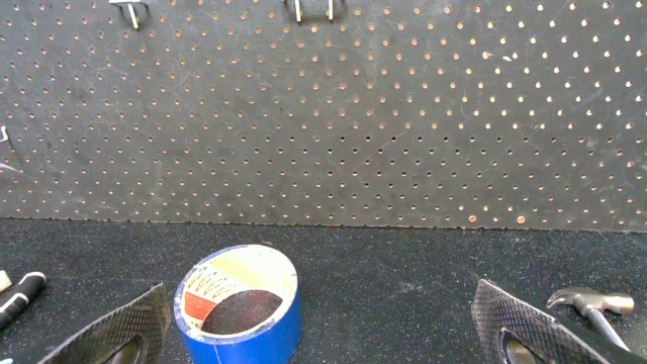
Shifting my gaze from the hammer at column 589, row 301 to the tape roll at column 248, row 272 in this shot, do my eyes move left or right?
left
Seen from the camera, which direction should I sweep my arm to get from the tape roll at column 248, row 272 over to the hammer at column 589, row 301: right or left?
right
